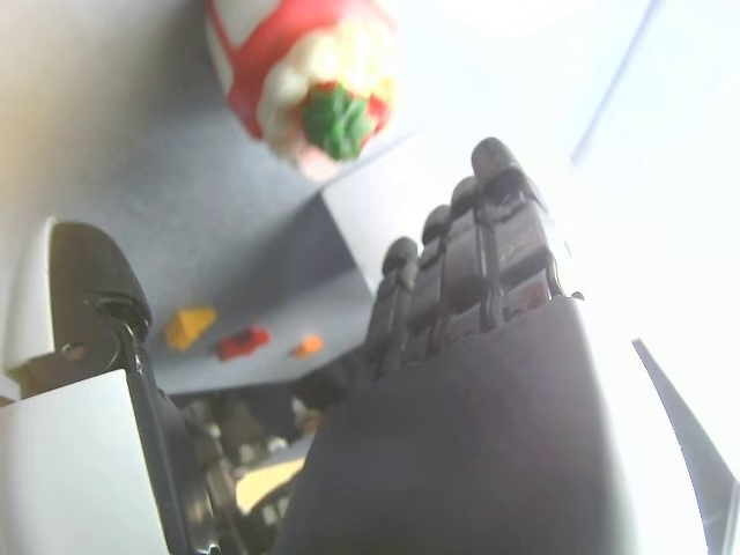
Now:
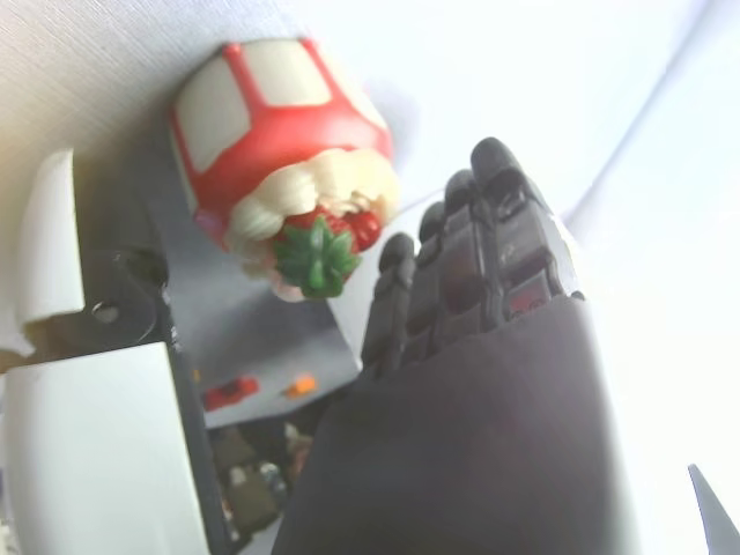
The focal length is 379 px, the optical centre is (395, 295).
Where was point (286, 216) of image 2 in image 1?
[311, 81]
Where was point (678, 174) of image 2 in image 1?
[669, 109]
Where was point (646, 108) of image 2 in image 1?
[638, 42]
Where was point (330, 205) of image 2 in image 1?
[348, 74]
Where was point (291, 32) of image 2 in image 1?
out of view
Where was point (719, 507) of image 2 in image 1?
[713, 446]
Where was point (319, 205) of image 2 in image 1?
[339, 73]
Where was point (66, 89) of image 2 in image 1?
out of view
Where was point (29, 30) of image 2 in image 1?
out of view
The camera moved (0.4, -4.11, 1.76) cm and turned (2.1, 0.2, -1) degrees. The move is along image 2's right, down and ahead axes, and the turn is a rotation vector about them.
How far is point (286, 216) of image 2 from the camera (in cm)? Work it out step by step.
In image 1: (311, 81)
Lens distortion: small
With the camera's turn undone = (311, 81) rotated by (-2.1, -0.2, 1) degrees = (315, 97)
Disparity in y = 97 - 216 = -119 px
Pixels from centre = 97 - 295 = -198 px
Depth = (focal length * move down - pixels from centre * move ahead) / disparity = (379 * (-4.11) - (-198) * 1.76) / (-119) = (-1557.69 - (-348.48)) / (-119) = -1209.21 / (-119) = 10.2 cm
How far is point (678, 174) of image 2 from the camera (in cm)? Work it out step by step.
In image 1: (669, 109)
Lens distortion: small
With the camera's turn undone = (669, 109) rotated by (-2.1, -0.2, 1) degrees = (665, 131)
Disparity in y = 131 - 174 = -43 px
Pixels from centre = 131 - 295 = -164 px
Depth = (focal length * move down - pixels from centre * move ahead) / disparity = (379 * (-4.11) - (-164) * 1.76) / (-43) = (-1557.69 - (-288.64)) / (-43) = -1269.05 / (-43) = 29.5 cm
